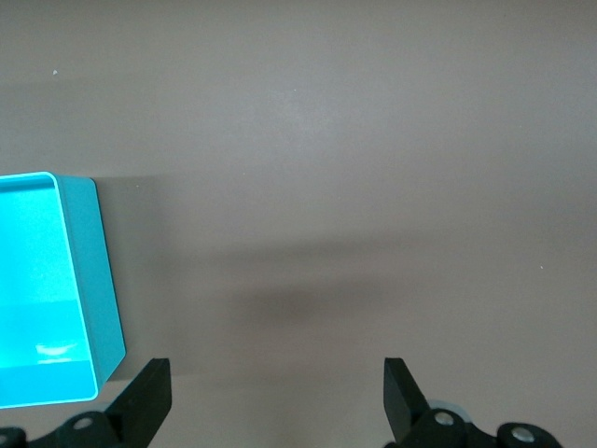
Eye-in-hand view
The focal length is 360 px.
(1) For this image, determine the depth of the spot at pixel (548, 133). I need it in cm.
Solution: It's roughly 53.9 cm from the lens.
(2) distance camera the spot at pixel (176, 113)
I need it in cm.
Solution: That's 54.0 cm.
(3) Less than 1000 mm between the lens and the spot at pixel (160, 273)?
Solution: Yes.
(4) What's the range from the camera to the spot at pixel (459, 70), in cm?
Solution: The depth is 52.6 cm.
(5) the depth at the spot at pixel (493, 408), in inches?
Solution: Its depth is about 24.2 in.
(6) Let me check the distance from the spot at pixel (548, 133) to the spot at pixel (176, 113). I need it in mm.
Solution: Straight line: 558 mm.
